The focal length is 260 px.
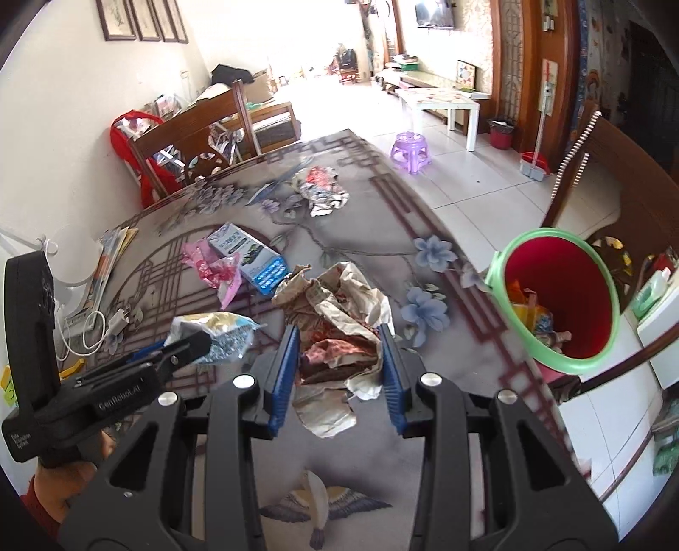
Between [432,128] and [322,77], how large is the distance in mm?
3298

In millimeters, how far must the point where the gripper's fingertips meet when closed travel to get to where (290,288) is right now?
36

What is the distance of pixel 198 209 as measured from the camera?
0.532m

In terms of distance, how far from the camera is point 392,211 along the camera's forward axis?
15.85 inches

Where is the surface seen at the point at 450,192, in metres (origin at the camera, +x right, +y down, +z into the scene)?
(0.732, -0.476, 1.544)

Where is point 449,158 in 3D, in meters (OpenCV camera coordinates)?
(0.885, -0.852, 1.815)

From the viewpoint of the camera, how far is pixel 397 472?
0.601ft

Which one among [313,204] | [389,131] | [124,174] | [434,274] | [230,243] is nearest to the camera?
[434,274]

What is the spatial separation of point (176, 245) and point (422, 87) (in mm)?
2977

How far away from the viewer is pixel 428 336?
0.266m

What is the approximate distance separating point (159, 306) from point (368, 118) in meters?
2.872

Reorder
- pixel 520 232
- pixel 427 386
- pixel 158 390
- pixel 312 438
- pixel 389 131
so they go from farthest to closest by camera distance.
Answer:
pixel 389 131, pixel 520 232, pixel 312 438, pixel 158 390, pixel 427 386

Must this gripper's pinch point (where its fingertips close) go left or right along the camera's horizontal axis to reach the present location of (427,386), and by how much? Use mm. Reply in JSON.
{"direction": "right", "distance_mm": 27}

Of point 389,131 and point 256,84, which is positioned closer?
point 389,131

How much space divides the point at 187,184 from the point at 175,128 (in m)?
0.202

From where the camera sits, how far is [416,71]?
8.683 ft

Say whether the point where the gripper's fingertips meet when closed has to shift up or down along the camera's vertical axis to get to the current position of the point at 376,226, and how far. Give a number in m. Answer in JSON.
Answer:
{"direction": "up", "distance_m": 0.095}

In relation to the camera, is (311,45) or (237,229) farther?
(311,45)

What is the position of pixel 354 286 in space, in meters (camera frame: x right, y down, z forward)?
(0.008, 0.010, 0.131)

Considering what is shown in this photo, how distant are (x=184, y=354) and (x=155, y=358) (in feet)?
0.081

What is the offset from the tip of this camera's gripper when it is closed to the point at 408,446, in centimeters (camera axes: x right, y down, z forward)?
(6.6, 13.5, 6.9)

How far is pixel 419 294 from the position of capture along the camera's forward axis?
0.988ft

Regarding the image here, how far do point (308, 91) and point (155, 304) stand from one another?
4.654 meters

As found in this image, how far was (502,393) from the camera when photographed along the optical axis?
0.061 m

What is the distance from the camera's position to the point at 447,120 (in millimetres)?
2244

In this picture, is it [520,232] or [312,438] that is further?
[520,232]

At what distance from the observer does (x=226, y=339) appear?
173 mm
